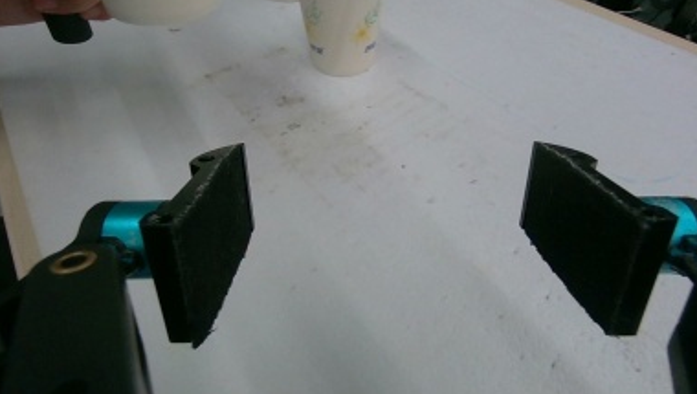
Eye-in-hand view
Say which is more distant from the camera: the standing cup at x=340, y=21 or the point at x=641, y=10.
the point at x=641, y=10

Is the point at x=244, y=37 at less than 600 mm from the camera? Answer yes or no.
yes

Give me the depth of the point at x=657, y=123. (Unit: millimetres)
283 mm

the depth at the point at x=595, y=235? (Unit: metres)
0.083 m

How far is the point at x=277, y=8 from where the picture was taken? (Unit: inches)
15.8 in

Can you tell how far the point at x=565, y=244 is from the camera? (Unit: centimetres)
9.3 cm

